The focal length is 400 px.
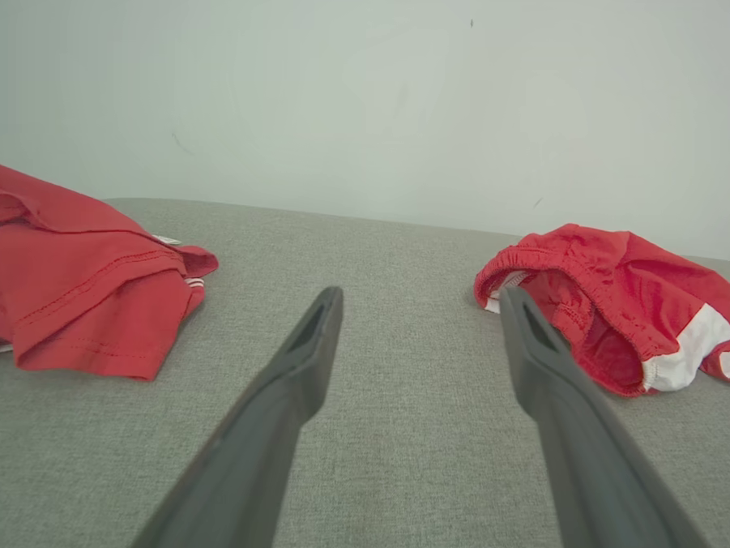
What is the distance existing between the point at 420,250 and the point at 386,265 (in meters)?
0.053

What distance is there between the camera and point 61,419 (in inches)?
8.98

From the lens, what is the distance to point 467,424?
0.239 meters

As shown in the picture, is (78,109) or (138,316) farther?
(78,109)

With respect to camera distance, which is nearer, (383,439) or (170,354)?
(383,439)

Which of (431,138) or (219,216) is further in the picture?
(431,138)

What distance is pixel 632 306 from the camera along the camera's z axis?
0.296 metres

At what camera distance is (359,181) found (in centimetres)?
62.2

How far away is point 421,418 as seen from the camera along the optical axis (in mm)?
240

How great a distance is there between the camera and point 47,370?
25.2 centimetres

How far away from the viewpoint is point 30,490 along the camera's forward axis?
200 mm

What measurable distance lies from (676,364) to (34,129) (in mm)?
808

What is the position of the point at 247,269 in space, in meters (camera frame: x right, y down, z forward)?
(-0.097, -0.004, 0.349)

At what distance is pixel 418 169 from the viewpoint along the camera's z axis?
0.611m

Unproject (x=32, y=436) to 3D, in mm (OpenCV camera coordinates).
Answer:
(-169, 83, 220)

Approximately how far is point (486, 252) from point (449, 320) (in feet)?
0.461

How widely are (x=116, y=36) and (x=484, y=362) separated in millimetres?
601
